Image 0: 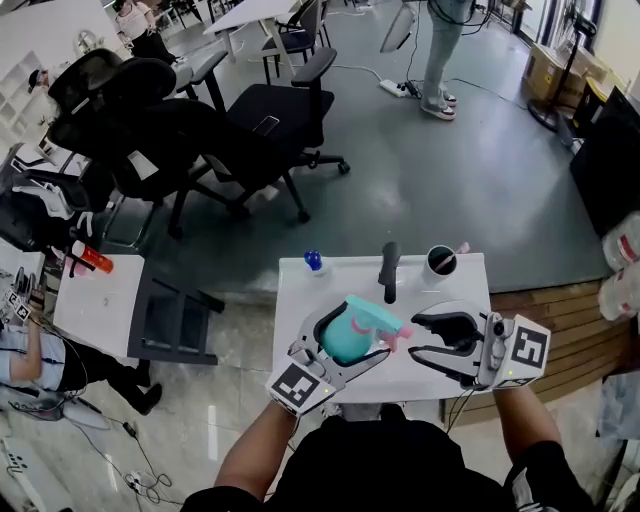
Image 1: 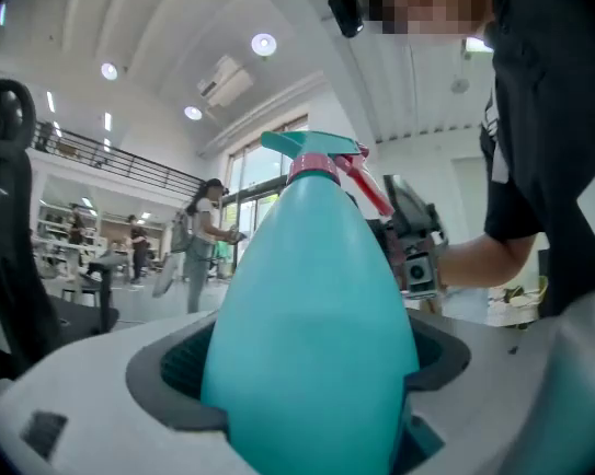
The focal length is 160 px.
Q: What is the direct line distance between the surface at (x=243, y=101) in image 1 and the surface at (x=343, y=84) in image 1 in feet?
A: 13.5 ft
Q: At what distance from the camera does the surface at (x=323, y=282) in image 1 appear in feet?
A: 0.2 ft
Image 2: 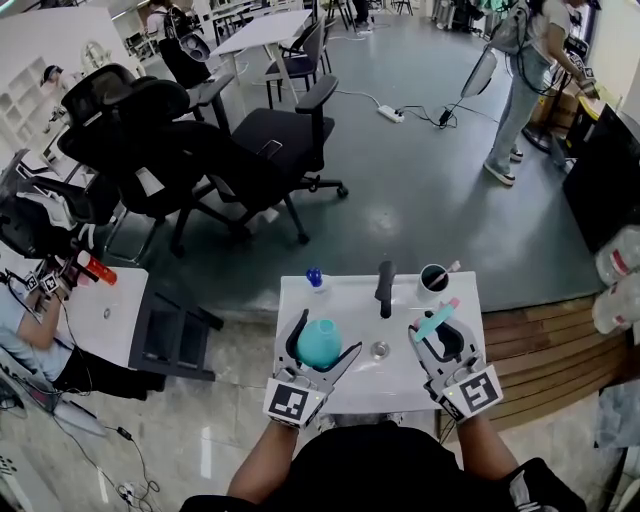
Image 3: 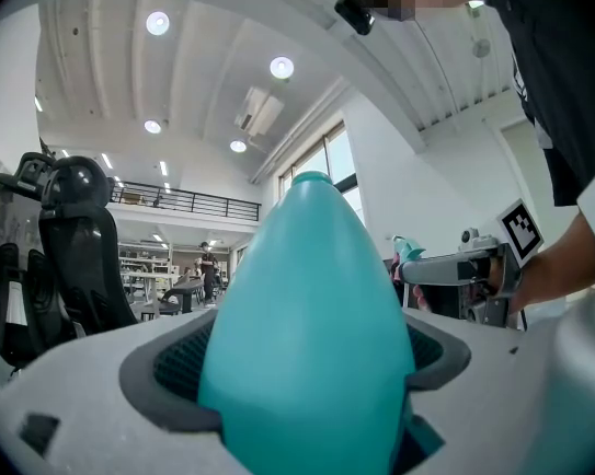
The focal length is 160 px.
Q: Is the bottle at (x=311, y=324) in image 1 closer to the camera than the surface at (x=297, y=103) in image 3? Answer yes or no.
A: yes
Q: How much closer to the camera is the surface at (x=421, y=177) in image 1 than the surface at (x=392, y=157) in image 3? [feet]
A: 1.1 ft
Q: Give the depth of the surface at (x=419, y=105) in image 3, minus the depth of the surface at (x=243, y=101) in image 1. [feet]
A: -7.7 ft
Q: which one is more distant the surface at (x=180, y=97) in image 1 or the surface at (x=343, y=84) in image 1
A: the surface at (x=180, y=97) in image 1
